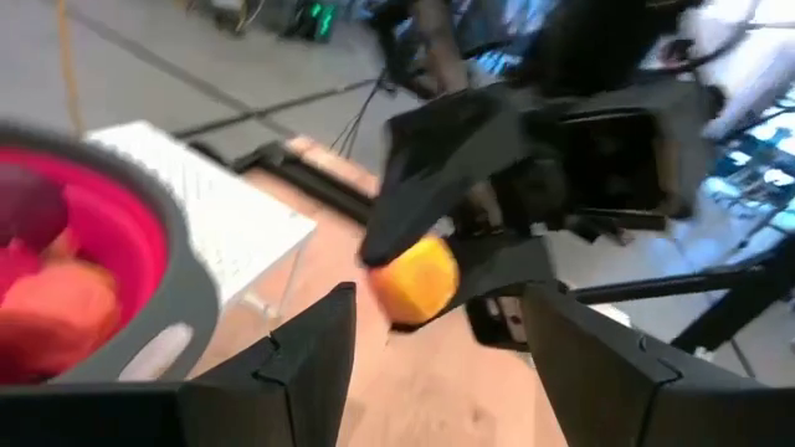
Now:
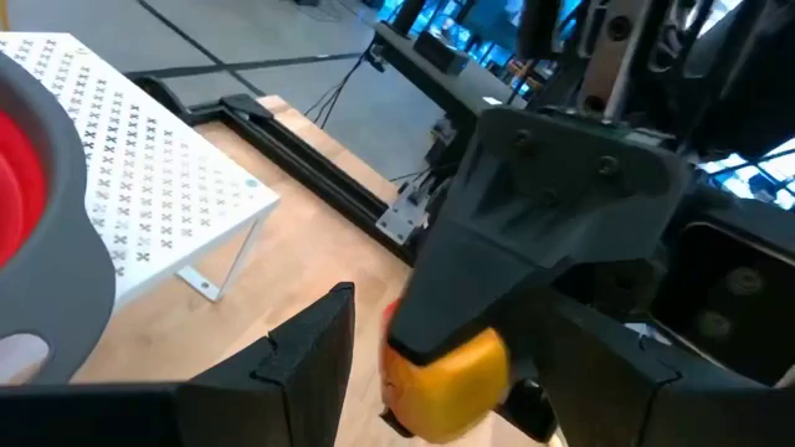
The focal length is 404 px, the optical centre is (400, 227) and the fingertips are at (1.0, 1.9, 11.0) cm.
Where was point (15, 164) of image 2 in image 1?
[140, 222]
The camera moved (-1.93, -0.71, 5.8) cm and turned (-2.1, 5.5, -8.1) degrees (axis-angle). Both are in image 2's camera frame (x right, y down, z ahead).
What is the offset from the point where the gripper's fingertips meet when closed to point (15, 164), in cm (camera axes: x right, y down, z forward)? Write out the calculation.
Match in image 1: (140, 222)
Lens distortion: small
With the camera's turn undone = (140, 222) rotated by (2.1, -5.5, 8.1) degrees = (85, 164)
Parallax in x = 85 - 15 = 70 px
Pixels from centre = 85 - 400 = -315 px
Depth = (focal length × move right - pixels from centre × move ahead) / parallax = (404 × (-1.93) - (-315) × 5.8) / 70 = (-779.72 - (-1827)) / 70 = 1047.28 / 70 = 15.0 cm
Right of the camera ≈ -14.5 cm
Down from the camera ≈ -2.4 cm
Offset = (right, down, depth) - fingertips = (-14.5, -2.4, 15.0) - (1.0, 1.9, 11.0) = (-15.5, -4.3, 4.0) cm
Between the fingers? no
